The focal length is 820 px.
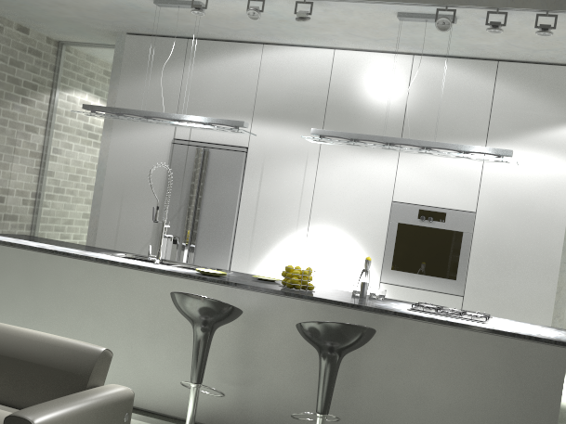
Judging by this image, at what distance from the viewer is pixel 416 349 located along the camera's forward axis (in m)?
5.03

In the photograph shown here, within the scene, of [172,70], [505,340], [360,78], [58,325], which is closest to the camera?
[505,340]

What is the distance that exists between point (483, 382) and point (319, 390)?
3.28 ft

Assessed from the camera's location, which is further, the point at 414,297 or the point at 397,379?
the point at 414,297

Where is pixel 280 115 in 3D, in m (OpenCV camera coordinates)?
(-0.03, -0.87, 7.40)

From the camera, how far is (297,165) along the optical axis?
7.32m

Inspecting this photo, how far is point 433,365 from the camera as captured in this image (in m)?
4.99

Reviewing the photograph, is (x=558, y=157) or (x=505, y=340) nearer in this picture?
(x=505, y=340)

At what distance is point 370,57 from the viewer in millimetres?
7168

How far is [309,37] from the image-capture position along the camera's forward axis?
7036 millimetres

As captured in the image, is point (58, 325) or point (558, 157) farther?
point (558, 157)

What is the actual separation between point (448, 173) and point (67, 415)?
172 inches

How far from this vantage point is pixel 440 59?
22.9 feet

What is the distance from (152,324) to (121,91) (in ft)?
10.2

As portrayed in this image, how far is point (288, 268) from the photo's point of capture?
18.4 ft

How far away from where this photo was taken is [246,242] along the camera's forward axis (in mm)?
7437

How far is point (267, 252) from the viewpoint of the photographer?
7.37 metres

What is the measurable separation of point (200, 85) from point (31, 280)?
2.64 meters

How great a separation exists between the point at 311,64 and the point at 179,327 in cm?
292

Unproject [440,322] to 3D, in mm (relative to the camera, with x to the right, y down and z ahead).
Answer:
(946, 667, 4997)

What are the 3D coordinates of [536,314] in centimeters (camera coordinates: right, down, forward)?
(202, 82, 664)

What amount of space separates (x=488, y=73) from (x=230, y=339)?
3.19m

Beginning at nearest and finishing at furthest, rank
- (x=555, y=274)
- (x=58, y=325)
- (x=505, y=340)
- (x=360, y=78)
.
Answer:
(x=505, y=340), (x=58, y=325), (x=555, y=274), (x=360, y=78)
